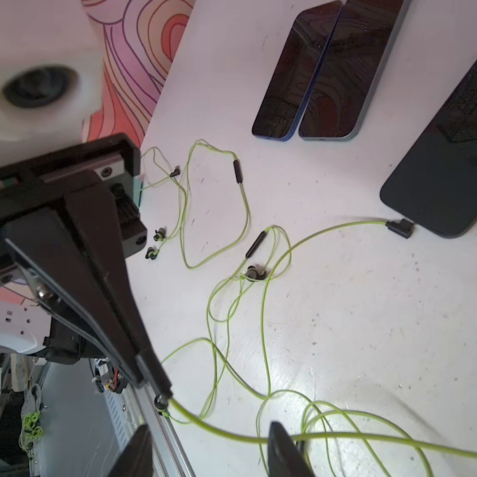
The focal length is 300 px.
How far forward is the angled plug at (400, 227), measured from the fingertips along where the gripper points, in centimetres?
The approach depth from the fingertips to the angled plug at (400, 227) is about 17.5 cm.
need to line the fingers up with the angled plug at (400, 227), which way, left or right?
In this image, the angled plug at (400, 227) sits on the gripper's right.
